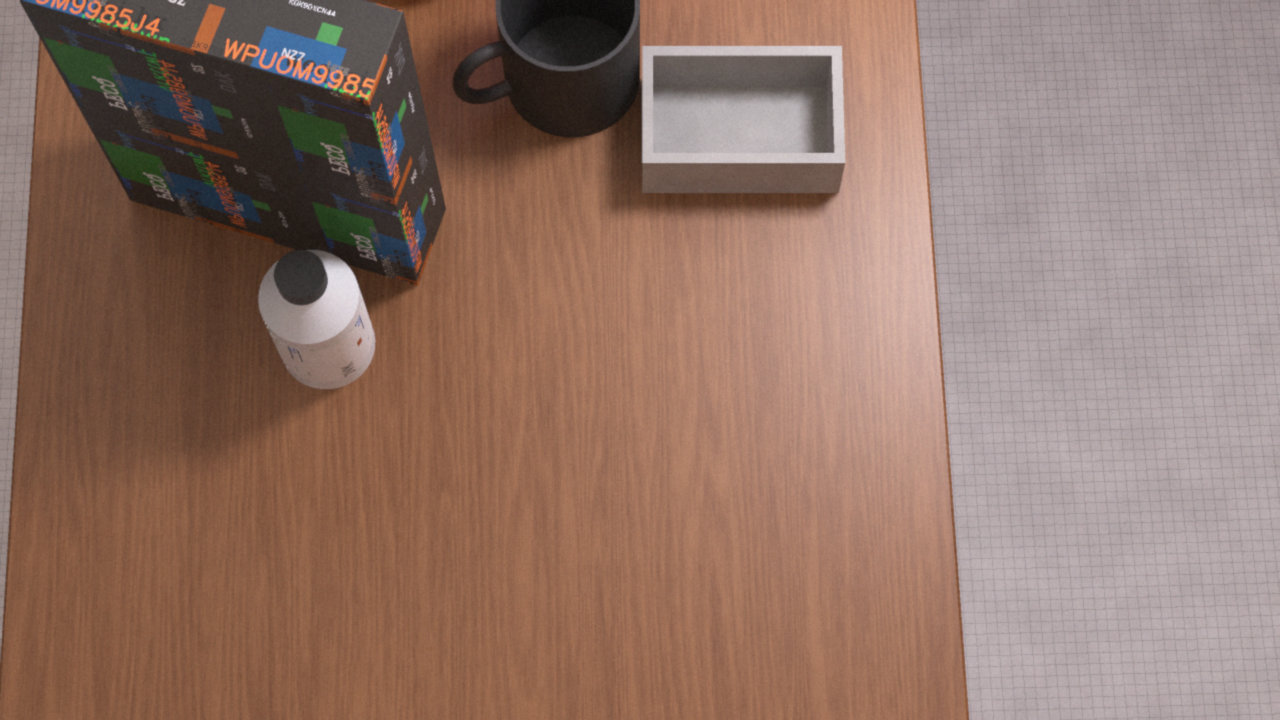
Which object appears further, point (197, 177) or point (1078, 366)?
point (1078, 366)

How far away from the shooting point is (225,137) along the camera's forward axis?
1313mm

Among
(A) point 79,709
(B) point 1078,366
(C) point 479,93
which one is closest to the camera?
(A) point 79,709

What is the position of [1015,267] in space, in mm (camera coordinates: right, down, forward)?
(395, -97, 2396)

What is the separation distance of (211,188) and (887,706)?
0.521m

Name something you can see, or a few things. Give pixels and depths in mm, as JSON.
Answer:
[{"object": "tray", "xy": [742, 119], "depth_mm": 1493}, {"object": "bottle", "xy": [317, 318], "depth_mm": 1344}]

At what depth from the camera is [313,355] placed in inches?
54.09

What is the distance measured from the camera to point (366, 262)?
1.447 meters

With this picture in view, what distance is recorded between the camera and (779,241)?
1469 millimetres

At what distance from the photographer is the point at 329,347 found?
4.485 ft

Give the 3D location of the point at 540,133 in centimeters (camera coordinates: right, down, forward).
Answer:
(-6.5, -14.9, 149.3)

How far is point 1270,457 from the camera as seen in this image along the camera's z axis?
2.329 meters

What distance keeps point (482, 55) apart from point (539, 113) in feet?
0.225

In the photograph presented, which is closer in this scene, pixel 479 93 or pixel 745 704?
pixel 745 704

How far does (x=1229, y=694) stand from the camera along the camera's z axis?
2252 mm

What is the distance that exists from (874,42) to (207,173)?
1.475 feet

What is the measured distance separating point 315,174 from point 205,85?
0.101 meters

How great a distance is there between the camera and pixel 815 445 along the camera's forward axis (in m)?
1.425
